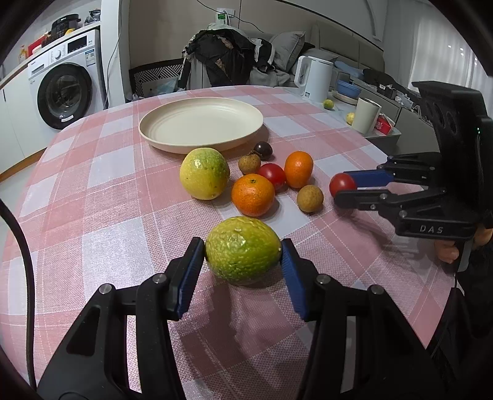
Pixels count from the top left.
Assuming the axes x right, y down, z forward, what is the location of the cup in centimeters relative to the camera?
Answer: 42.2, -26.8, 49.4
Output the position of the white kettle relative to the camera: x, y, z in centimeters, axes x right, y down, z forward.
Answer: 33.7, -49.8, 73.3
